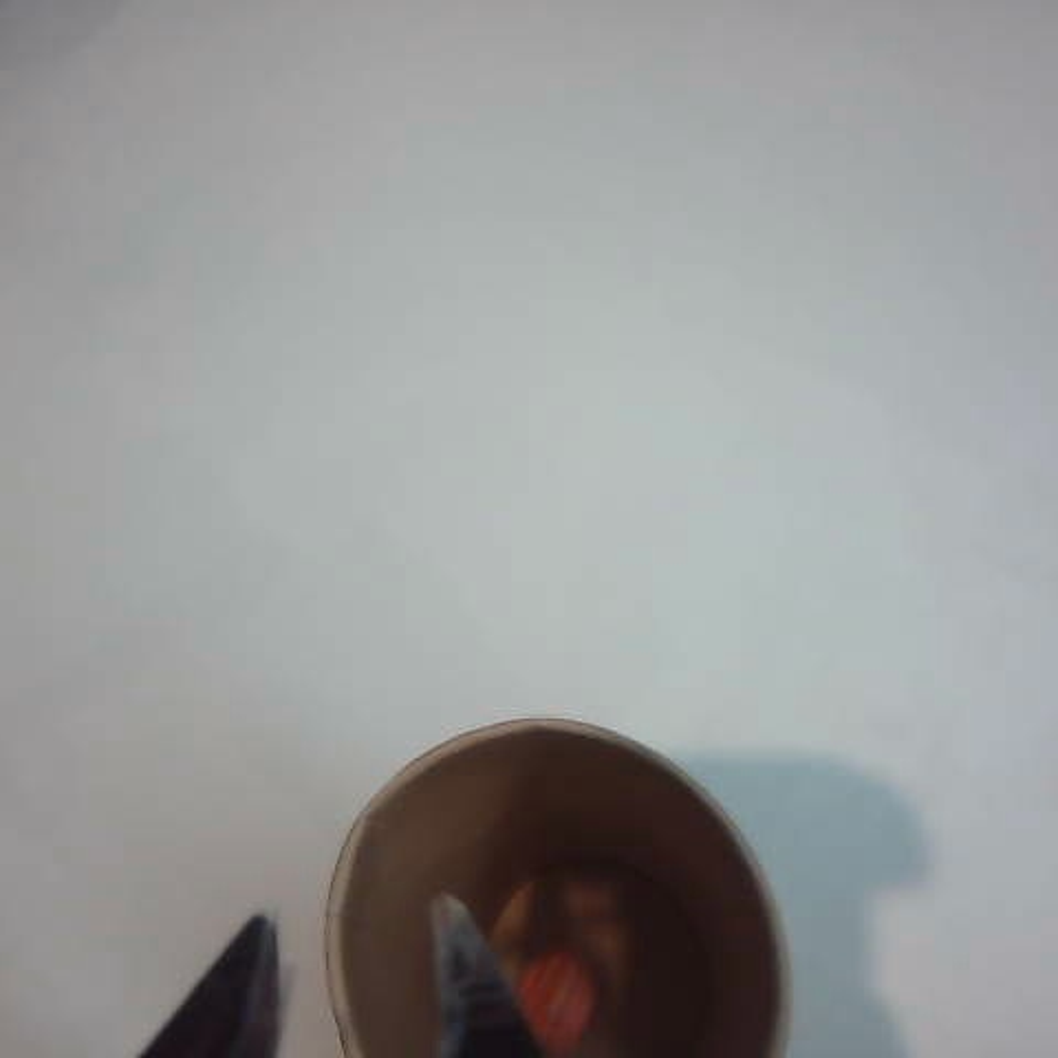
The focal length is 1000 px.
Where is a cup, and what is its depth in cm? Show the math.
Position in the image: (708, 849)
Endpoints: (329, 888), (763, 888)
Size in pixels = 763 - 329 = 434 px
True size: about 7.4 cm
Distance from the camera = focal length * true size / size in pixels = 1000 * 7.4 / 434 = 17.1 cm
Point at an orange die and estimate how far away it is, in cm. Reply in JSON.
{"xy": [556, 995], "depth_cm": 23.6}
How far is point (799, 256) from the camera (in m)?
0.33
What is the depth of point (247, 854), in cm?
27.7
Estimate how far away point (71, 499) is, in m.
0.34
